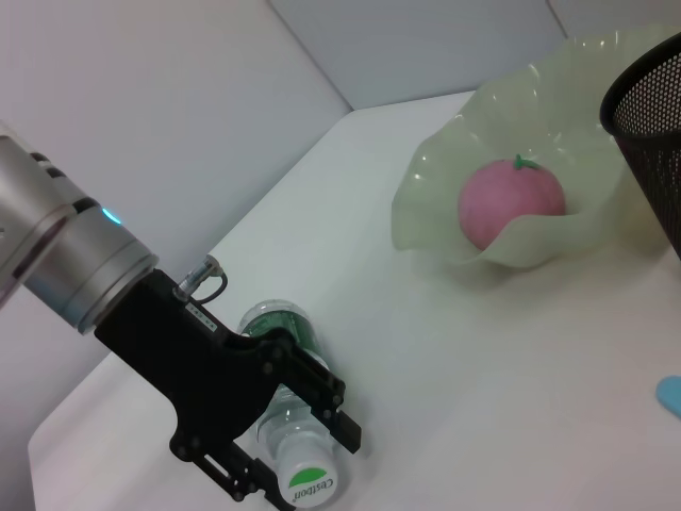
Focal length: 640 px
Compute the depth difference, pixel 550,37 minus pixel 611,265. Answer: 0.192 metres.
For this image, determine the depth of pixel 420,116. Answer: 0.727 metres.
How far does pixel 171,112 lie from the point of view of this shot? Answer: 0.823 metres.
How much farther from the viewer is pixel 200,86 than pixel 650,223? Answer: 0.458 metres.
What's the depth to pixel 343,91? Answer: 0.886 metres.
